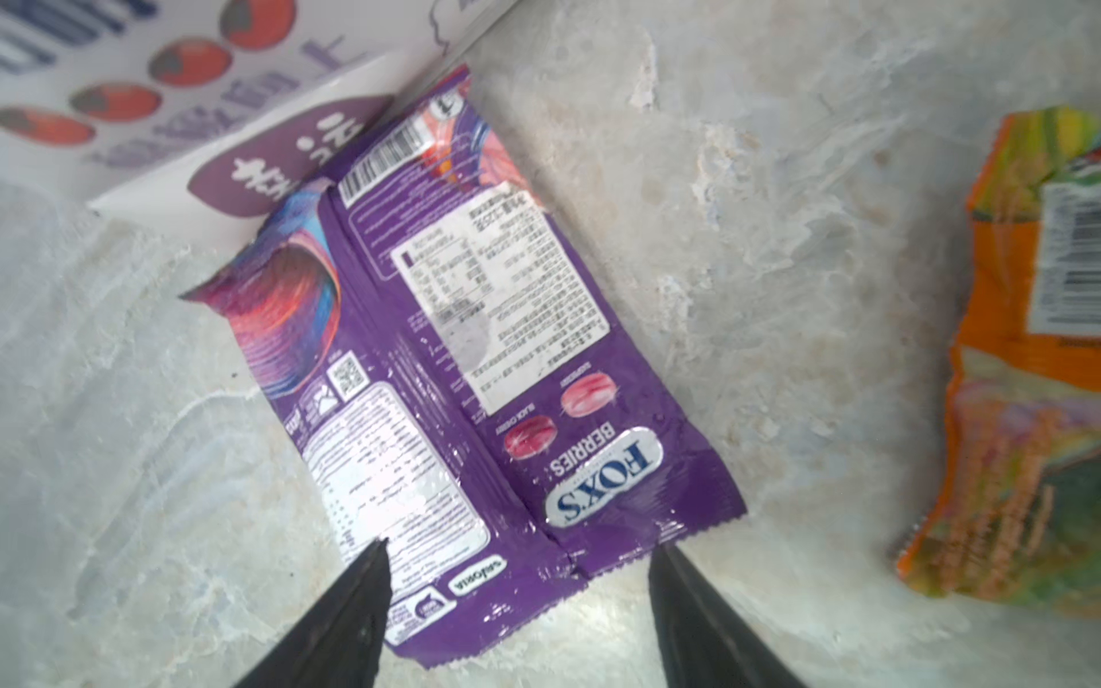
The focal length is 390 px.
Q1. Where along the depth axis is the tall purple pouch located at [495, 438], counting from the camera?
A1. approx. 13.1 cm

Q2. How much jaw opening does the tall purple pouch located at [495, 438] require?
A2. approx. 11.8 cm

